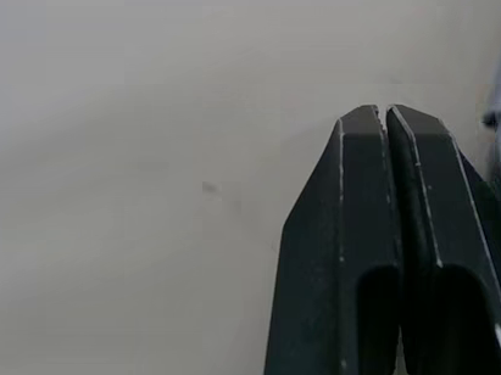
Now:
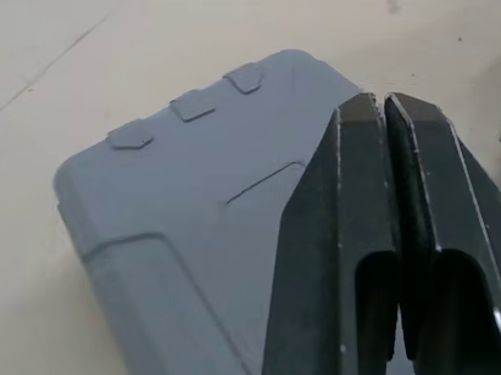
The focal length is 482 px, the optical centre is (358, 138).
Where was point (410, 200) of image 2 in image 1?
on the gripper
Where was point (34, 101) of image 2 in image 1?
out of view
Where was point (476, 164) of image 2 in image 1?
on the gripper
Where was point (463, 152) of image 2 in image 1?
on the gripper
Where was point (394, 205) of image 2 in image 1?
on the gripper
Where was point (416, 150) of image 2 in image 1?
on the gripper
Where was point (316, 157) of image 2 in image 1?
on the gripper
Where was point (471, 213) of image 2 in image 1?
on the gripper
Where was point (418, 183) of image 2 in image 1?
on the gripper
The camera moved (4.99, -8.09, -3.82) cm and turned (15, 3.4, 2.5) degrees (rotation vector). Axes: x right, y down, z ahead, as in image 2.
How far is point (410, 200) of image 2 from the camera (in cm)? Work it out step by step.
Same point in image 1: it moves with the camera, so can't triangulate
Depth: about 6.5 cm
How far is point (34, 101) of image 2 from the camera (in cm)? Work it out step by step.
Same point in image 1: out of view, so can't triangulate
Depth: about 29.4 cm
